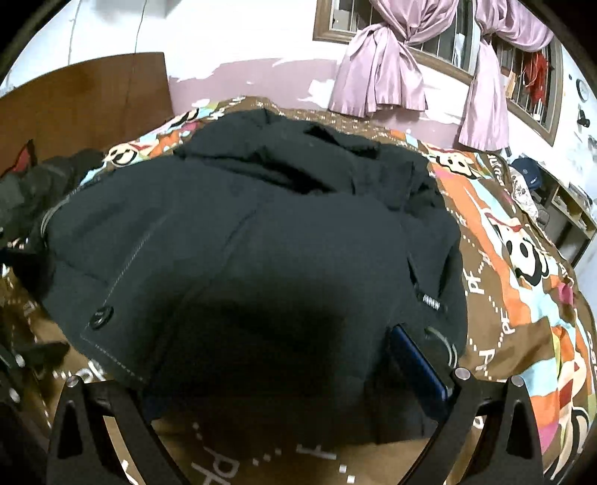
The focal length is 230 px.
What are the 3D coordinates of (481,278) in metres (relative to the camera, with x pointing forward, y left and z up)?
(0.210, -0.226, -0.022)

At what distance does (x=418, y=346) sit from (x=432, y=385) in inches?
0.86

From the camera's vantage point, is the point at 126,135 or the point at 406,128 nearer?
the point at 126,135

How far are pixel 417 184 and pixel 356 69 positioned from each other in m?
0.97

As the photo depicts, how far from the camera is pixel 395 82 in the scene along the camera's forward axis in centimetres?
78.9

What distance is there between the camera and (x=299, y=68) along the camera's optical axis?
2.928 ft

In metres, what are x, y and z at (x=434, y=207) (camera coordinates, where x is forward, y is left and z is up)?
(0.276, -0.199, 0.074)

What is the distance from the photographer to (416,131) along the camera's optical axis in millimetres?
1004

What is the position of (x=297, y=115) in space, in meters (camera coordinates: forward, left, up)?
(0.883, -0.013, 0.652)

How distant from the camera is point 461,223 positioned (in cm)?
31.1

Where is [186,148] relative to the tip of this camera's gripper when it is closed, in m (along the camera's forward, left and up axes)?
(0.226, 0.201, 0.244)

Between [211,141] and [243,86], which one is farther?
[243,86]

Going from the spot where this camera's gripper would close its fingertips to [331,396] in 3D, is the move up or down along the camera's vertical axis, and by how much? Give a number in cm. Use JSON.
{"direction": "down", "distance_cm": 3.2}

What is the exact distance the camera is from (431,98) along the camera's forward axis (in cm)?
84.0

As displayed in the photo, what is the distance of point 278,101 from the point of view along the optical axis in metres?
1.04

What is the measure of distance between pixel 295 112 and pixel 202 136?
70.4 centimetres

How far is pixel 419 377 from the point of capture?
75 millimetres

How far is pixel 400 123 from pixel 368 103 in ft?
0.84

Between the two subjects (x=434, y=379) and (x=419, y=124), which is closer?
(x=434, y=379)

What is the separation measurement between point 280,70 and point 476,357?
4.469 ft

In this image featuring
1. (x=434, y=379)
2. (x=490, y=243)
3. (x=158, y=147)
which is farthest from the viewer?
(x=158, y=147)

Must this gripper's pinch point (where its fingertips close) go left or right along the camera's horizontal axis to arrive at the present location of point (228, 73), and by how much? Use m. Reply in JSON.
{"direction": "left", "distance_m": 0.372}

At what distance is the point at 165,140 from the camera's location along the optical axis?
64.8 cm

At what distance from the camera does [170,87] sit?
0.98 metres

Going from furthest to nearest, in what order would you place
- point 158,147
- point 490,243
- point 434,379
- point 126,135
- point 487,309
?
point 126,135 → point 158,147 → point 490,243 → point 487,309 → point 434,379

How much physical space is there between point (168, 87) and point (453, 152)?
1.65 metres

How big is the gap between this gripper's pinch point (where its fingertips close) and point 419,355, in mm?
71
